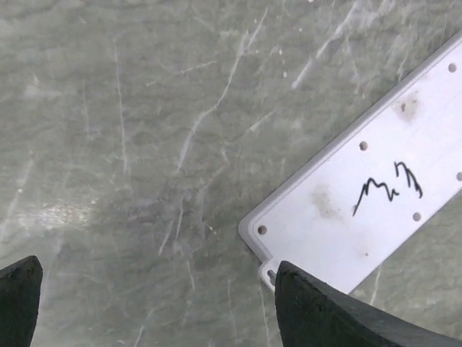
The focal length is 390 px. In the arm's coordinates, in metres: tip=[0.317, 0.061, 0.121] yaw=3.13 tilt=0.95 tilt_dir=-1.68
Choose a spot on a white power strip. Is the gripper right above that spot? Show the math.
White power strip: pixel (347, 209)
Going straight down, the gripper lands at: (142, 256)
Error right in the image ~ 0.129 m
Error up in the image ~ 0.031 m
Image right, in the arm's axes = (cos(yaw), sin(yaw)) = (cos(3.13), sin(3.13)) = (-1.000, 0.012)
Image up, in the arm's axes = (-sin(yaw), cos(yaw)) = (-0.012, -1.000)
Move = error right * image right + error up * image up = 0.129 * (-1.000, 0.012) + 0.031 * (-0.012, -1.000) = (-0.129, -0.029) m
New position = tip + move = (0.317, 0.061) + (-0.129, -0.029) = (0.188, 0.032) m
Distance to move = sqrt((-0.129)**2 + (-0.029)**2) = 0.132 m
Lined up (within 0.02 m)? 0.132 >= 0.02, so no
